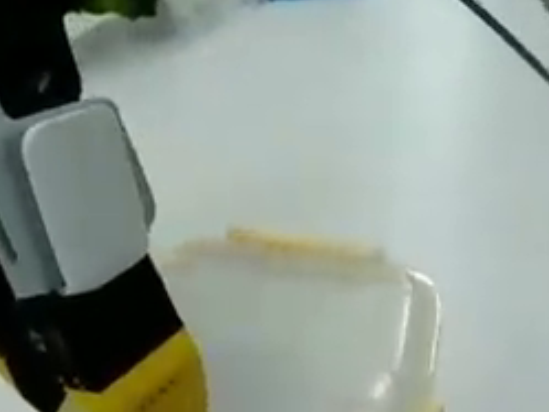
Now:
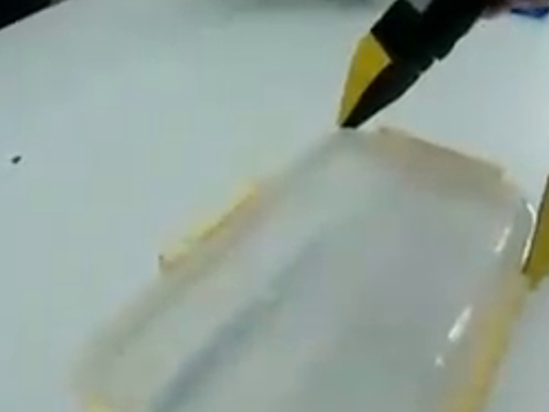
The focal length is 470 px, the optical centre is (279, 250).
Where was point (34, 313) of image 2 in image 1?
out of view
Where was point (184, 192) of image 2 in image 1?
hidden
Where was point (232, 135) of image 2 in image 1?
hidden
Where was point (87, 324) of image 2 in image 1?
out of view
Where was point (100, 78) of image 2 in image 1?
out of view
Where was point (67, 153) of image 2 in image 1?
out of view
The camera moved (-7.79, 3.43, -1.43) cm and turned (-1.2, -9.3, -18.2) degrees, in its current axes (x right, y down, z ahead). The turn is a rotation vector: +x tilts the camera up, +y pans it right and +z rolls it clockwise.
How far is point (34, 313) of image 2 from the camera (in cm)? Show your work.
Match in image 1: out of view, so can't triangulate
Estimated depth ~ 23.7 cm
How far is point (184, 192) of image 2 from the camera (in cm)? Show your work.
Match in image 1: hidden, so can't triangulate
Estimated depth ~ 30.5 cm
